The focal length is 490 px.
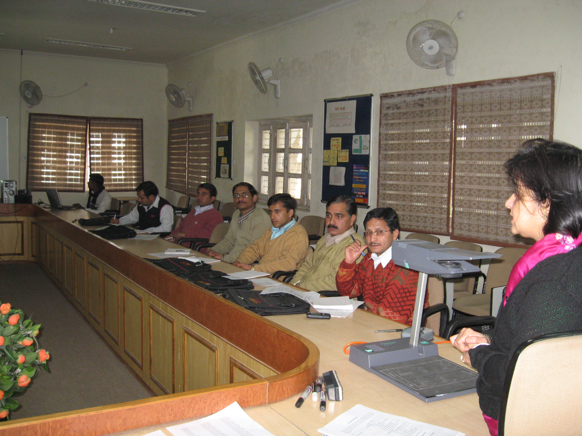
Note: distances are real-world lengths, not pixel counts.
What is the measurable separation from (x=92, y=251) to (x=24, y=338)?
3011 millimetres

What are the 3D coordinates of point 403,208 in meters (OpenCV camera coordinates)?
(1.13, -0.10, 4.93)

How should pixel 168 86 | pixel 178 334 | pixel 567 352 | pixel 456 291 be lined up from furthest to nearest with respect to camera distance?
1. pixel 168 86
2. pixel 456 291
3. pixel 178 334
4. pixel 567 352

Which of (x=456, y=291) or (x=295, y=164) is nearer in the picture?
(x=456, y=291)

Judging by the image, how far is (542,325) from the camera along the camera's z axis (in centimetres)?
103

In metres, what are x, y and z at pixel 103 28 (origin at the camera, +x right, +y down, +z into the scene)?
(-2.74, -2.78, 7.14)

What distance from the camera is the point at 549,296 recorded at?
1.03 meters

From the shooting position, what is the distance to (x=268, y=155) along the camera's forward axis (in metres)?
7.46

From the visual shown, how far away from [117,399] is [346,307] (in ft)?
5.65

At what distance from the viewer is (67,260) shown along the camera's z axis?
535cm

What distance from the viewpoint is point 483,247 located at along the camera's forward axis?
4.26 meters

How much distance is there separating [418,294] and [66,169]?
910 centimetres

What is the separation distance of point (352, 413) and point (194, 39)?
24.5 ft

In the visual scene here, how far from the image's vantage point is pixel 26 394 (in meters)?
3.15

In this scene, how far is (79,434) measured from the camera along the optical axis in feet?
3.52

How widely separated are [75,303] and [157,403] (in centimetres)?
433

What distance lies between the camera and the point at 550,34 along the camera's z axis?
367 centimetres

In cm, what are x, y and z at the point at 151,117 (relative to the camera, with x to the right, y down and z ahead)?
(-287, -208, 1005)

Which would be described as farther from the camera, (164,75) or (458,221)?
(164,75)

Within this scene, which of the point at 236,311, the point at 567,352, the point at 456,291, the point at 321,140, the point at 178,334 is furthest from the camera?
the point at 321,140

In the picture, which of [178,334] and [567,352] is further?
[178,334]

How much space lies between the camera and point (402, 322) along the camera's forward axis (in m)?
2.66

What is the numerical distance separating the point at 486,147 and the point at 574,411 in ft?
11.3
